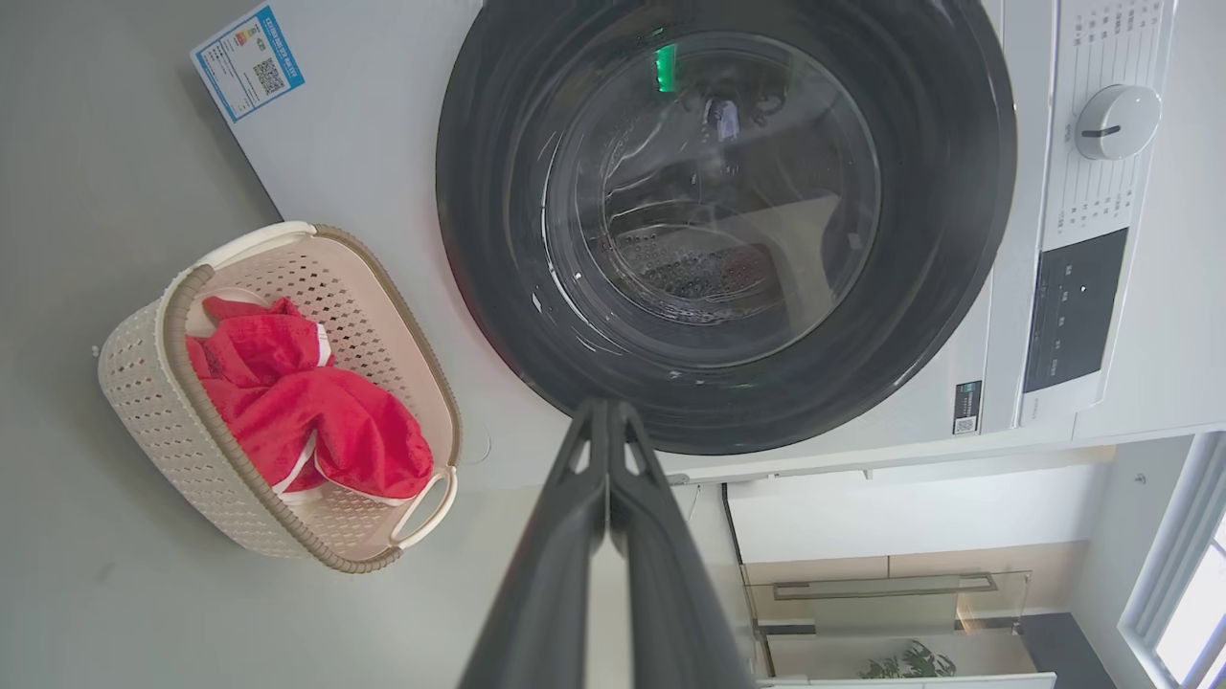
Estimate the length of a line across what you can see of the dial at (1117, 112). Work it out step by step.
True size ~ 5.0 cm
Edges: (1117, 84), (1117, 159)
Size in pixels = 159 - 84 = 75 px
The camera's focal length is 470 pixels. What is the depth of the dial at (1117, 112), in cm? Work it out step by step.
Distance from the camera = focal length * true size / size in pixels = 470 * 5.0 / 75 = 31.3 cm
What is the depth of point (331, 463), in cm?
42.5
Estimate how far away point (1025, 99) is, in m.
0.314
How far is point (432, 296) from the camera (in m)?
0.471
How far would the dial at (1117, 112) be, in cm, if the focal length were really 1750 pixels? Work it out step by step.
Distance from the camera = focal length * true size / size in pixels = 1750 * 5.0 / 75 = 116.7 cm
